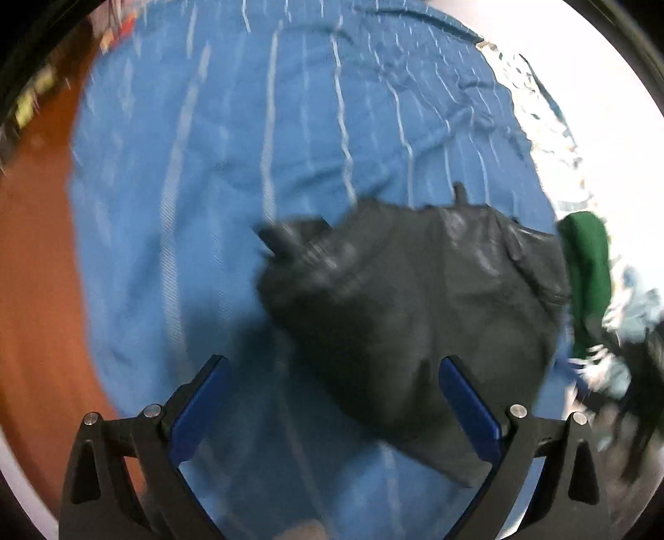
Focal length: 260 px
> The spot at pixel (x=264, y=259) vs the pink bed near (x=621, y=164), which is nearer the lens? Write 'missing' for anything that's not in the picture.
missing
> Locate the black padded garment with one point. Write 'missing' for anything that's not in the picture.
(x=415, y=299)
